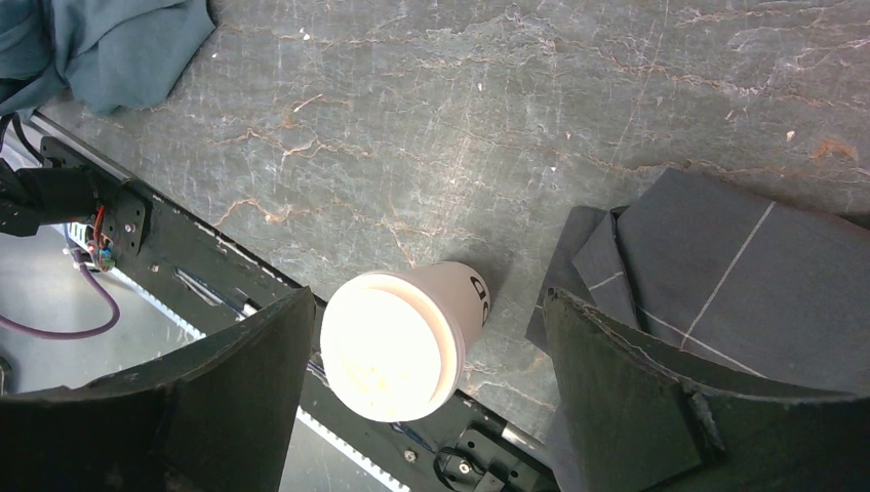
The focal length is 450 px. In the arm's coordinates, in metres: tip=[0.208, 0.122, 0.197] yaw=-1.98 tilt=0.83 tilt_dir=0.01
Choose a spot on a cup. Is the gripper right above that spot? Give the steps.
Cup: pixel (406, 317)
Going straight down, the gripper lands at: (537, 234)
Gap right in the image ≈ -0.046 m
Gap up in the image ≈ -0.033 m
Image right, in the arm's axes = (cos(yaw), sin(yaw)) = (cos(-1.98), sin(-1.98)) = (-0.398, -0.917)
Image up, in the arm's axes = (-sin(yaw), cos(yaw)) = (0.917, -0.398)
Move = gap right × image right + gap up × image up = -0.046 × (-0.398, -0.917) + (-0.033) × (0.917, -0.398) = (-0.012, 0.055) m
New position = tip + move = (0.208, 0.122) + (-0.012, 0.055) = (0.196, 0.177) m
Length of the move = √((-0.012)² + 0.055²) = 0.056 m
Lined up (within 0.02 m)? 0.056 ≥ 0.02, so no
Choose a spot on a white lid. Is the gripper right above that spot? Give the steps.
White lid: pixel (379, 345)
Going straight down, the gripper lands at: (537, 234)
Gap right in the image ≈ -0.064 m
Gap up in the image ≈ -0.053 m
Image right, in the arm's axes = (cos(yaw), sin(yaw)) = (cos(-1.98), sin(-1.98)) = (-0.398, -0.917)
Image up, in the arm's axes = (-sin(yaw), cos(yaw)) = (0.917, -0.398)
Move = gap right × image right + gap up × image up = -0.064 × (-0.398, -0.917) + (-0.053) × (0.917, -0.398) = (-0.023, 0.080) m
New position = tip + move = (0.208, 0.122) + (-0.023, 0.080) = (0.185, 0.202) m
Length of the move = √((-0.023)² + 0.080²) = 0.083 m
Lined up (within 0.02 m)? 0.083 ≥ 0.02, so no
